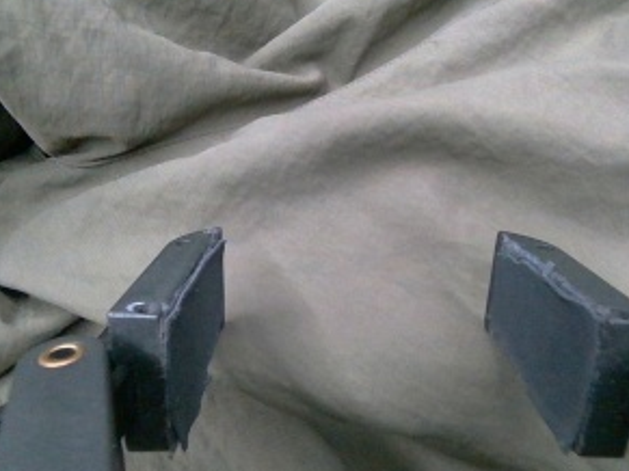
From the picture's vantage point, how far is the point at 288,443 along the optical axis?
109 mm

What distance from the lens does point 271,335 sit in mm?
118

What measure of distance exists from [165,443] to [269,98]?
0.131 m

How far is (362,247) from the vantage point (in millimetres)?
131

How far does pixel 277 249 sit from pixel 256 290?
0.59 inches

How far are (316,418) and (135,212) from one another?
0.089 m

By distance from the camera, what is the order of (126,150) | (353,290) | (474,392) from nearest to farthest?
(474,392) < (353,290) < (126,150)

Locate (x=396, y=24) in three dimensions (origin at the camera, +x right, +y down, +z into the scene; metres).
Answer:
(0.030, -0.078, 0.173)

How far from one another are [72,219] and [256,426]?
0.098 m

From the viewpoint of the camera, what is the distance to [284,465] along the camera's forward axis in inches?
4.58

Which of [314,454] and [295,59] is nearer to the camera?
[314,454]

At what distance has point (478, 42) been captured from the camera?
0.527ft

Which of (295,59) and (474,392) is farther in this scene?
(295,59)

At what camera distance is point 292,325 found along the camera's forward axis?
0.119 metres

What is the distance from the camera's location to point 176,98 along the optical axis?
6.41 inches

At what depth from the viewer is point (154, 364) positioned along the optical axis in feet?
0.222

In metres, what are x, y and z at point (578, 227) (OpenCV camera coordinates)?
(0.072, -0.002, 0.129)

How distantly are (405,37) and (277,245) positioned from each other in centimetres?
9.5

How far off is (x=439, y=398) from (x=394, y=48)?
0.127 meters

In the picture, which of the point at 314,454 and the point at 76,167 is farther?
the point at 76,167

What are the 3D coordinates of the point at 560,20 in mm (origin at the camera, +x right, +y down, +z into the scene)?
(87, -76, 164)

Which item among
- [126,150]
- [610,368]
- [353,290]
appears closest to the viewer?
[610,368]

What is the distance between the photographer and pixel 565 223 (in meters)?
0.130
